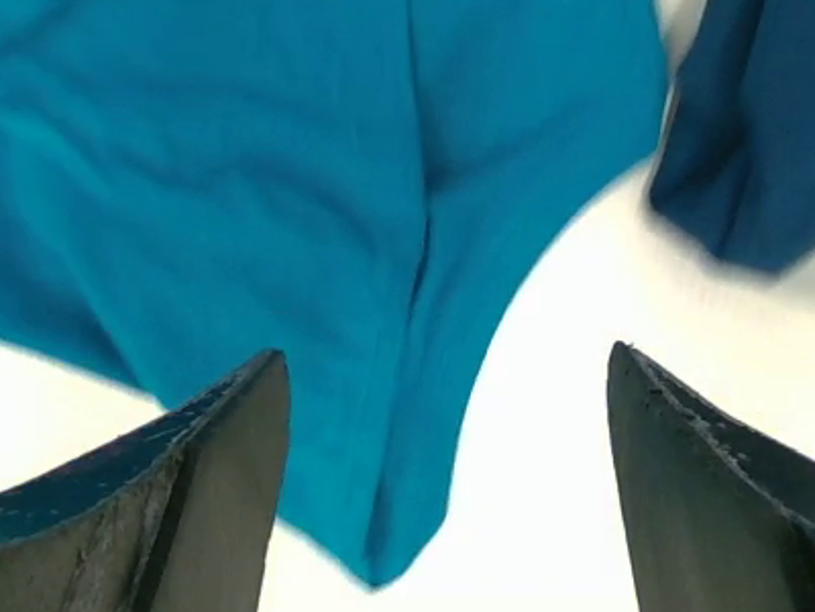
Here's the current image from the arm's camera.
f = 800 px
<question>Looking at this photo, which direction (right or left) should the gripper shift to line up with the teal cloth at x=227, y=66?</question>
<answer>Left</answer>
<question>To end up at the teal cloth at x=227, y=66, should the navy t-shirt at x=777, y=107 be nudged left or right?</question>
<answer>Left</answer>
